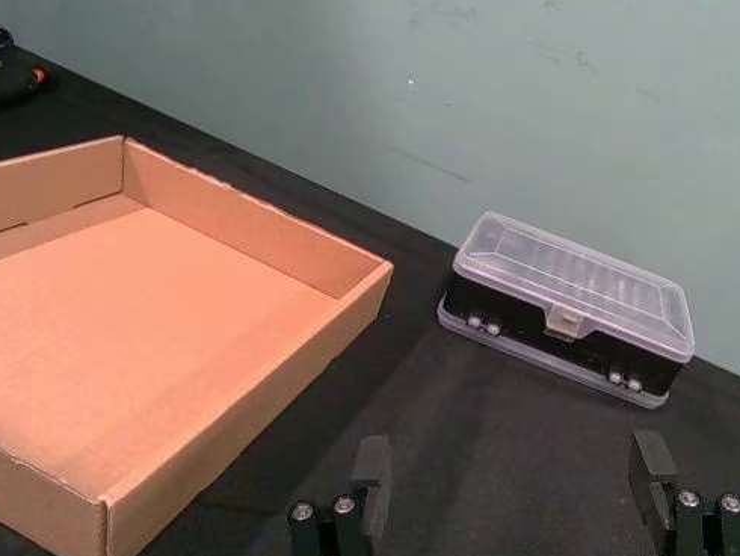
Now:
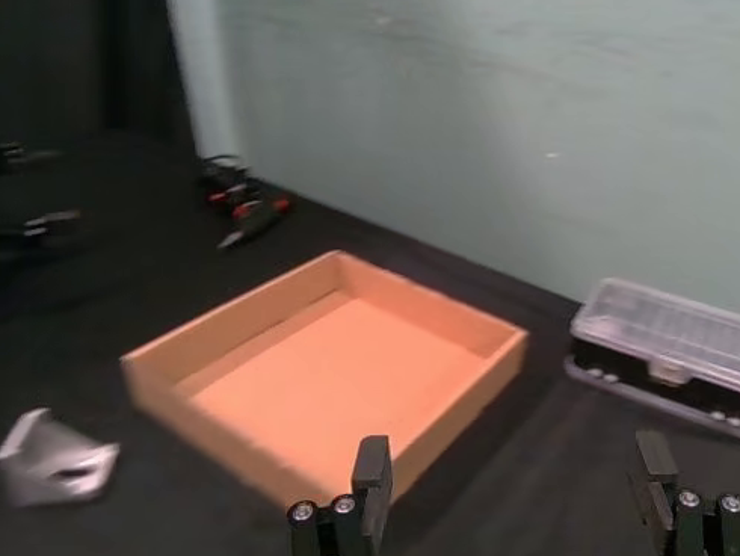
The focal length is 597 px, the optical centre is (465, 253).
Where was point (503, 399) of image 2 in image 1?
[358, 351]
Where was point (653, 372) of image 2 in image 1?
[548, 323]
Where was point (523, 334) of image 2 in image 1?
[390, 267]
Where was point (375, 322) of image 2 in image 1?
[176, 240]
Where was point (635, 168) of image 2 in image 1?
[501, 107]
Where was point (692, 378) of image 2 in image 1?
[593, 332]
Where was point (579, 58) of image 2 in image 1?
out of view
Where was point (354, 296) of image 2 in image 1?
[144, 205]
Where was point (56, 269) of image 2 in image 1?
out of view
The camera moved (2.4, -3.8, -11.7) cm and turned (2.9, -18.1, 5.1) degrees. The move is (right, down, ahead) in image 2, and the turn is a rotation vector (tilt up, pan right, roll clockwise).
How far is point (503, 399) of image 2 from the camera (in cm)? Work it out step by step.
In image 1: (358, 351)
Lens distortion: small
Without the rotation = (358, 351) rotated by (-2.9, 18.1, -5.1) degrees = (559, 383)
Parallax in x = 559 - 503 = 56 px
Pixels from centre = 559 - 465 = 94 px
Depth = (focal length * move right - pixels from centre * move ahead) / parallax = (597 * 2.4 - 94 * (-11.7)) / 56 = (1432.8 - (-1099.8)) / 56 = 2532.6 / 56 = 45.2 cm
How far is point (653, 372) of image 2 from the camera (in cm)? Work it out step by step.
In image 1: (548, 323)
Lens distortion: small
Without the rotation = (548, 323) rotated by (-2.9, 18.1, -5.1) degrees = (766, 345)
Parallax in x = 766 - 653 = 113 px
Pixels from centre = 766 - 465 = 301 px
Depth = (focal length * move right - pixels from centre * move ahead) / parallax = (597 * 2.4 - 301 * (-11.7)) / 113 = (1432.8 - (-3521.7)) / 113 = 4954.5 / 113 = 43.8 cm
